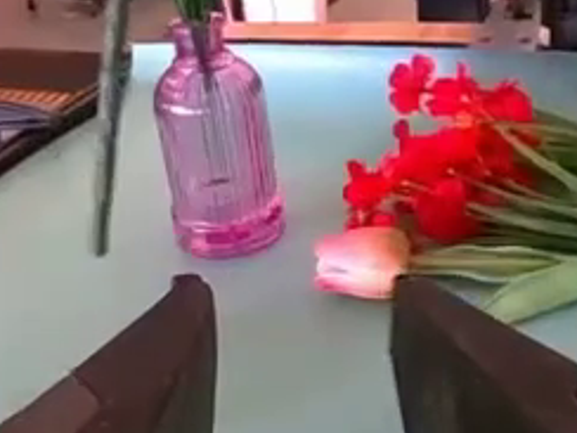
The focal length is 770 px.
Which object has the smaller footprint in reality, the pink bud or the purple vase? the pink bud
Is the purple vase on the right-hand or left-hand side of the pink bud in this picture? left
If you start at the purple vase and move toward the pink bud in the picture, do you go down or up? down
